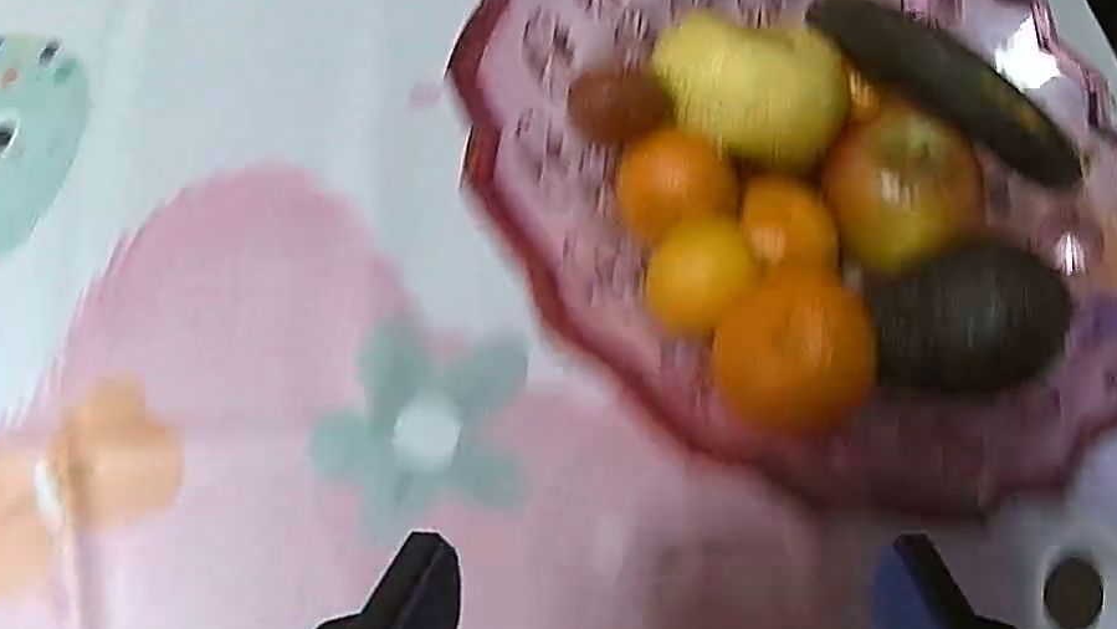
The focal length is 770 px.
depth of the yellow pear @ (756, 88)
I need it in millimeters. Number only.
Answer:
237
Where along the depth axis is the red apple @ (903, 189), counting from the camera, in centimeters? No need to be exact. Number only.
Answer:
25
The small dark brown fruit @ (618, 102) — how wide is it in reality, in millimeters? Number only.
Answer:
31
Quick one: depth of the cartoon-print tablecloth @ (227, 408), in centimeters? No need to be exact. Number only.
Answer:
22
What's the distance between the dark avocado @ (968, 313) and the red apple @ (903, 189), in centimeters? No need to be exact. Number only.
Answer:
5
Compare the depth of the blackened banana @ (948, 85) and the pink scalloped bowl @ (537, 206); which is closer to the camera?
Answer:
pink scalloped bowl
